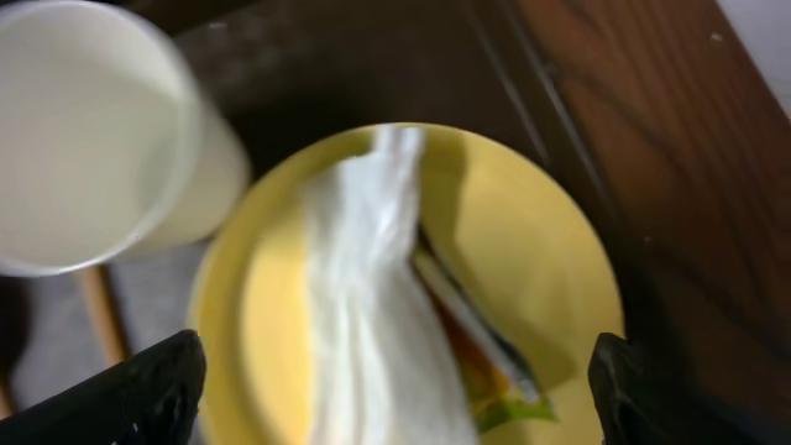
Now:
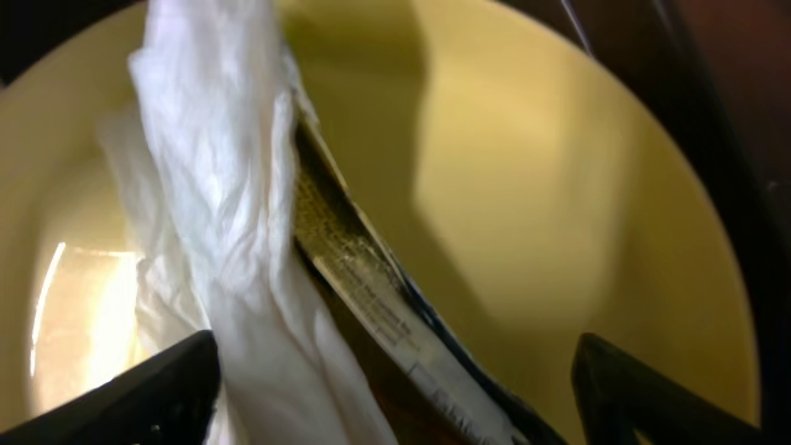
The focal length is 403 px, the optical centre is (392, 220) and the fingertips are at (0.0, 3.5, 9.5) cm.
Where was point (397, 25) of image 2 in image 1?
[451, 144]
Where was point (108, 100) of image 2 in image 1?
[306, 174]
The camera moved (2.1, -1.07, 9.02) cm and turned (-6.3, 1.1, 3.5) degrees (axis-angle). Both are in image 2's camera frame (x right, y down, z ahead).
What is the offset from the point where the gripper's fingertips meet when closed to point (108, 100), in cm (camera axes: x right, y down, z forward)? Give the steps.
Match in image 1: (306, 174)
Lens distortion: small
Corrected for the turn = (306, 174) rotated by (6.3, -1.1, -3.5) degrees = (292, 134)
Parallax in x = 292 − 108 = 184 px
Pixels from centre = 292 − 392 = -100 px
Depth = (focal length × move right − pixels from centre × move ahead) / parallax = (403 × 2.1 − (-100) × 9.02) / 184 = (846.3 − (-902)) / 184 = 1748.3 / 184 = 9.5 cm
Right of the camera = (x − centre x) × depth / focal length = (108 − 392) × 9.5 / 403 = -6.7 cm
Down from the camera = (y − centre y) × depth / focal length = (100 − 220) × 9.5 / 403 = -2.8 cm
Offset = (right, down, depth) − fingertips = (-6.7, -2.8, 9.5) − (0.0, 3.5, 9.5) = (-6.7, -6.3, 0.0) cm
Between the fingers? no
